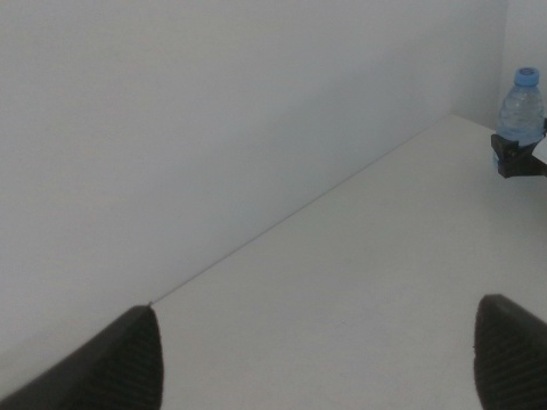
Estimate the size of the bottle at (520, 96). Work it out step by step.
Real size ≈ 11.2 cm
Edge pixels: (520, 68), (520, 146)
Size in the image = 146 − 68 = 78 px
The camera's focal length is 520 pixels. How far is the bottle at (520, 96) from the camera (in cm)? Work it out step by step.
Distance = focal length × real size ÷ size in the image = 520 × 11.2 ÷ 78 = 74.7 cm
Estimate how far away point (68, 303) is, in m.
0.645
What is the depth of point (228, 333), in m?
0.673
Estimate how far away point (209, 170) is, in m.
0.686
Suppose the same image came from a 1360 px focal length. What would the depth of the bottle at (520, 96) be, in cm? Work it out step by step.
Distance = focal length × real size ÷ size in the image = 1360 × 11.2 ÷ 78 = 195.3 cm
